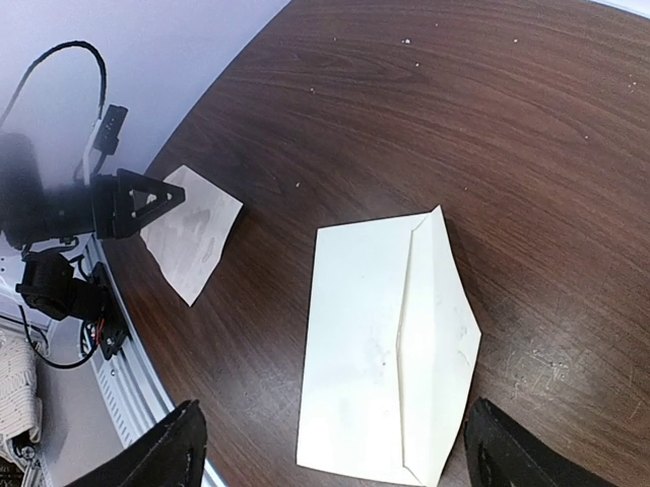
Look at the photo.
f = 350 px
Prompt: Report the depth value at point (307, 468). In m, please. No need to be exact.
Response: 0.25 m

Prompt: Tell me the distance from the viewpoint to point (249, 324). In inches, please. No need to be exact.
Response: 13 in

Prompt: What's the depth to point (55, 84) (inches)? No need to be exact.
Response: 17 in

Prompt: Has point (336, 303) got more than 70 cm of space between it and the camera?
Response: nope

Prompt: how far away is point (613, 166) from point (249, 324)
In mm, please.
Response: 370 mm

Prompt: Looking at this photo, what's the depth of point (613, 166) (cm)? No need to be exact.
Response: 22 cm

